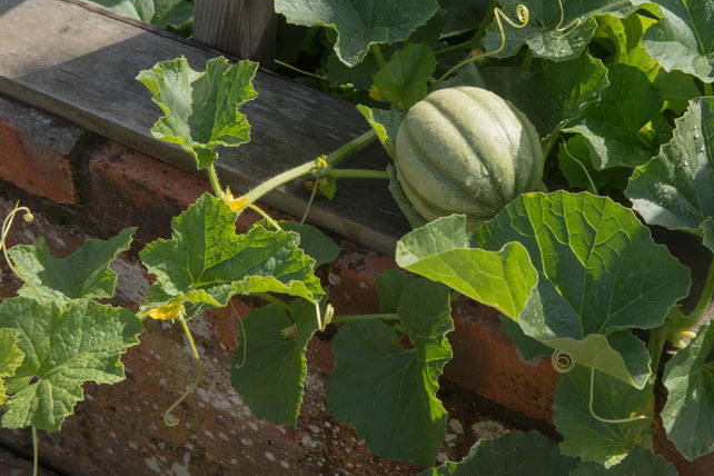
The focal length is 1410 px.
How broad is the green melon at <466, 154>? about 12.0 cm
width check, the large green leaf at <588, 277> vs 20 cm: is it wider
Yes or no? no
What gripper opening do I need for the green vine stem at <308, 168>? about 1.0 cm
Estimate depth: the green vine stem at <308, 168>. about 122.9 cm
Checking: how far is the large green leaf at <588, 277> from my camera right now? about 108.5 cm
